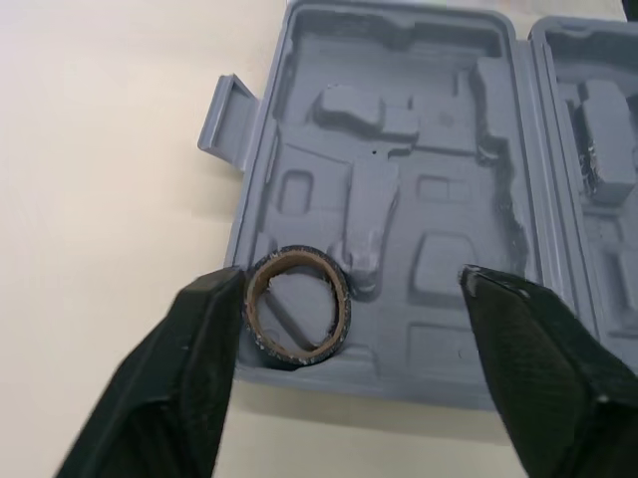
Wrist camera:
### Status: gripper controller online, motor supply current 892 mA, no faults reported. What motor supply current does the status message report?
892 mA

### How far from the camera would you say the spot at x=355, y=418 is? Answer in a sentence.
The camera's distance to the spot at x=355, y=418 comes out to 14 cm.

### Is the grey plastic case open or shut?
The grey plastic case is open.

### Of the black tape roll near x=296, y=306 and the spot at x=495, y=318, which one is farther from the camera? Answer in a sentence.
For the spot at x=495, y=318 versus the black tape roll near x=296, y=306, the deeper object is the black tape roll near x=296, y=306.

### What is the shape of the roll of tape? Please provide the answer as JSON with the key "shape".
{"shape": "ring"}

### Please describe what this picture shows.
The picture shows an open grey plastic case with moulded recesses on a pale surface, with a roll of dark tape lying in it and two black gripper fingers reaching in from the bottom of the view.

